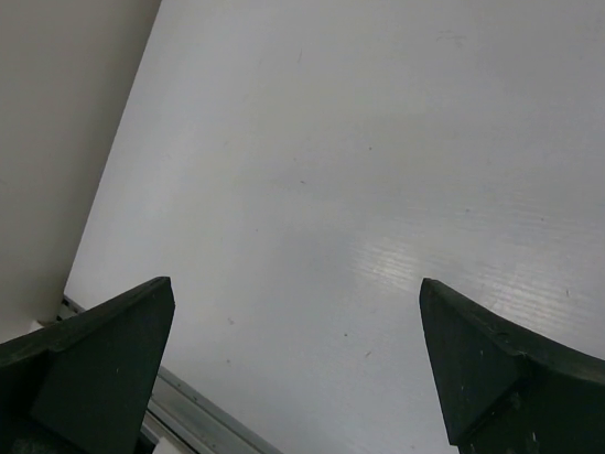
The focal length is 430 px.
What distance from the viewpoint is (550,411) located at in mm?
66

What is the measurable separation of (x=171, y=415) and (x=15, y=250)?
1.338 feet

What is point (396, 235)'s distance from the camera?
0.354 meters

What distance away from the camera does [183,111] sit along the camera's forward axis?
60.4cm

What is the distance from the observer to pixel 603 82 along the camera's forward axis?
0.286 meters

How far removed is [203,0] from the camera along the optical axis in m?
0.645

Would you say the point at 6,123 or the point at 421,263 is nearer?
the point at 421,263

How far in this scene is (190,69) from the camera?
0.620 m

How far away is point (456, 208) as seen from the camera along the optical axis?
0.329 meters

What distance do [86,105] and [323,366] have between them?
603mm

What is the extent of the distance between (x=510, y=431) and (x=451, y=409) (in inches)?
1.43

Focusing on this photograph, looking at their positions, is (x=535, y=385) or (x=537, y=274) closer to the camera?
(x=535, y=385)

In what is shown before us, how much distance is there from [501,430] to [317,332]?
0.301 metres

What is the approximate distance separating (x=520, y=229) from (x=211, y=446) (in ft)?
1.140

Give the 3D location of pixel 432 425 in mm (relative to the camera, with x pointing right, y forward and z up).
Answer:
(92, 300, -141)

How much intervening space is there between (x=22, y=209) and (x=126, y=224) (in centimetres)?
18.8

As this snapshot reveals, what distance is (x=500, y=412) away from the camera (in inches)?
3.30

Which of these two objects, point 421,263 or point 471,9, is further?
point 471,9

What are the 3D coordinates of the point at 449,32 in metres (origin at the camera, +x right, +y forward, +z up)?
(0.127, 0.371, 0.168)

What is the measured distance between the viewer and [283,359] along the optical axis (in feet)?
1.293

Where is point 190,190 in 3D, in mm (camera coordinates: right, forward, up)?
(-141, 548, 46)

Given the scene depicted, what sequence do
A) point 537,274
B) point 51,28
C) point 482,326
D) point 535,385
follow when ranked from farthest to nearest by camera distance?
point 51,28 → point 537,274 → point 482,326 → point 535,385

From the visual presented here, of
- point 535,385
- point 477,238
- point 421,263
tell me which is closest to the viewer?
point 535,385
